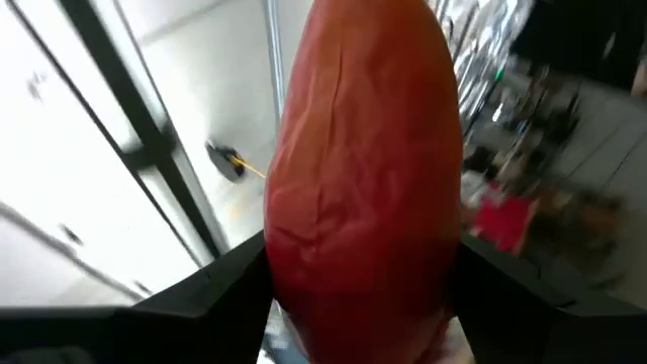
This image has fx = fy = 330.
Looking at the point at (x=617, y=249) and the point at (x=237, y=60), the camera sits closer to the point at (x=237, y=60).
Looking at the point at (x=141, y=293) and the point at (x=312, y=60), the camera sits closer to the point at (x=312, y=60).
Looking at the point at (x=14, y=212) and the point at (x=427, y=280), the camera sits closer to the point at (x=427, y=280).
The distance of the point at (x=237, y=60) from the point at (x=14, y=212) is about 1.37 m.
From the viewpoint of this photo, the point at (x=234, y=193) is 2.71 m away.
The vector from the point at (x=234, y=193) to the point at (x=141, y=293) has a length of 1.03 m.
